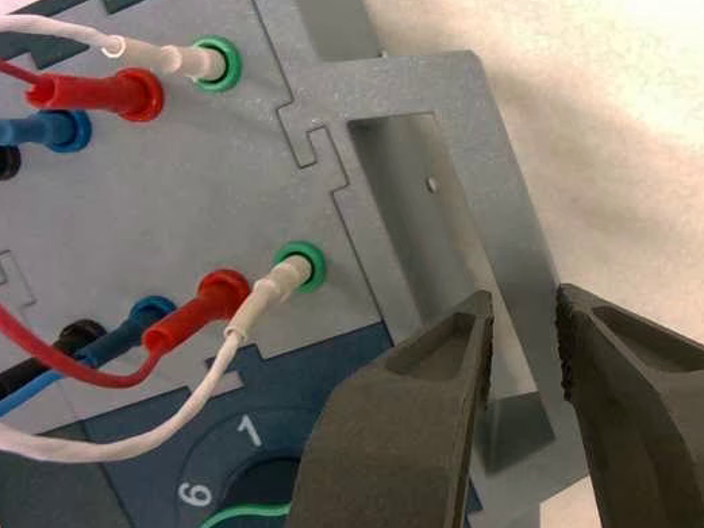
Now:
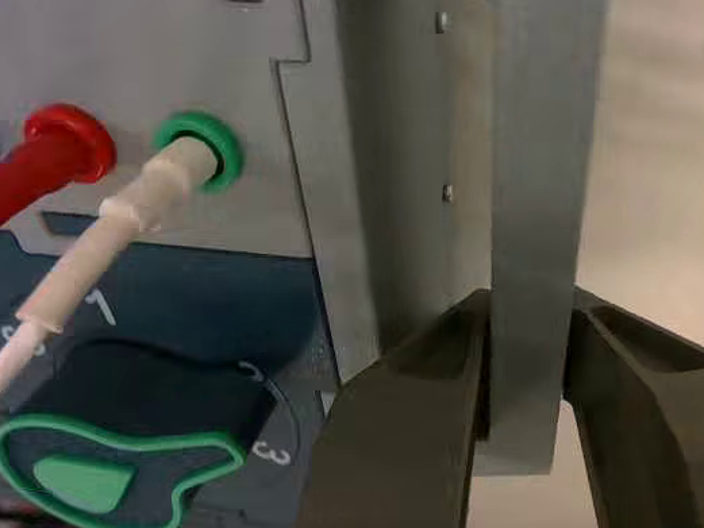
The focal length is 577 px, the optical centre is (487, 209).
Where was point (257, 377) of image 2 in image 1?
out of view
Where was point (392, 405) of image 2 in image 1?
on the gripper
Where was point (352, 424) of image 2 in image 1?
on the gripper
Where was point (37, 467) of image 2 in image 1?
out of view
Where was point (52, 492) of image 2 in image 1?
out of view
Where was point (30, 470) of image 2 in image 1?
out of view
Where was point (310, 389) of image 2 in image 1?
out of view
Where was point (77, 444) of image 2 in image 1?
out of view
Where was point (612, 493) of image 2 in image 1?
on the gripper
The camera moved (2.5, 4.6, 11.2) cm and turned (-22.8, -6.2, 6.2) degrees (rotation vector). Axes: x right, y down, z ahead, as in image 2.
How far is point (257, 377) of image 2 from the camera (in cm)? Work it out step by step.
Match in image 1: out of view, so can't triangulate
Depth ≈ 12.5 cm
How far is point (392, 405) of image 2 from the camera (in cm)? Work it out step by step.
Match in image 1: it moves with the camera, so can't triangulate
Depth ≈ 7.8 cm
